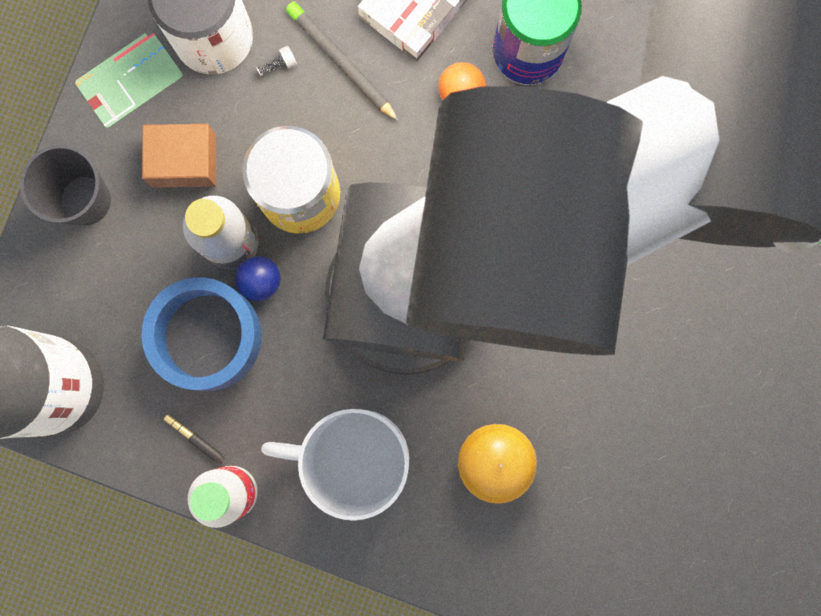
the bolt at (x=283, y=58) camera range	1.05 metres
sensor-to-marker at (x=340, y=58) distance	1.05 metres
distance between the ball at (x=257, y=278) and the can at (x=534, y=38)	0.31 metres
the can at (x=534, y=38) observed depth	0.94 metres
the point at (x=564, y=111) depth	0.55 metres
